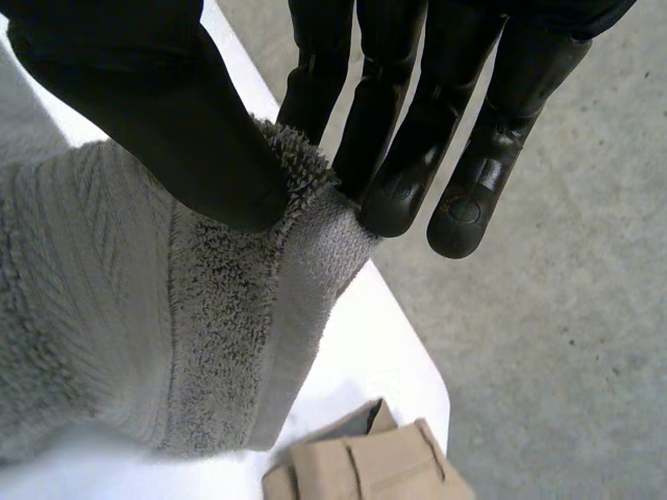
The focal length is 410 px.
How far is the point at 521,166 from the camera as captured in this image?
0.587 metres

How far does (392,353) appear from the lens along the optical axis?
0.568 m

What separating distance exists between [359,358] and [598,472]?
503 mm

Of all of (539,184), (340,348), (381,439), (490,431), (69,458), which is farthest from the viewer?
(490,431)

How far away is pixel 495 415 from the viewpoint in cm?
69.4

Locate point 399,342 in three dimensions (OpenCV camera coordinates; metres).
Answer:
(0.104, 0.143, 0.614)

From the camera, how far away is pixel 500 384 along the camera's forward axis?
678 millimetres

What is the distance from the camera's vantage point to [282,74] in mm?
665

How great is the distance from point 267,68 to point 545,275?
0.546m

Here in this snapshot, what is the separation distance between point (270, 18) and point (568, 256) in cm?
58.6

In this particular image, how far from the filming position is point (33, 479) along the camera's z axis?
0.592ft

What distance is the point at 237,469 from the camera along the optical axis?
10.55 inches

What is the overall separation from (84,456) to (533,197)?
0.598 meters

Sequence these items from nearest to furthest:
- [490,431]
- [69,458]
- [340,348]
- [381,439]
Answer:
[69,458] → [381,439] → [340,348] → [490,431]

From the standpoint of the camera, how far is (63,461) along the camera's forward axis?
0.630ft

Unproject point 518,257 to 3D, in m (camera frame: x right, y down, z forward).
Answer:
(0.286, 0.017, 0.620)

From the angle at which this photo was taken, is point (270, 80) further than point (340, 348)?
Yes

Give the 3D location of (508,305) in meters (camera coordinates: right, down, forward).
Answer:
(0.280, 0.093, 0.642)

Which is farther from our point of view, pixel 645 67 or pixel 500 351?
pixel 500 351

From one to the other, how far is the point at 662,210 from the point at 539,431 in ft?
1.287

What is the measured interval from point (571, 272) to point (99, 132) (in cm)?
61.9

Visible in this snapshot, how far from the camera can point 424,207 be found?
2.120ft
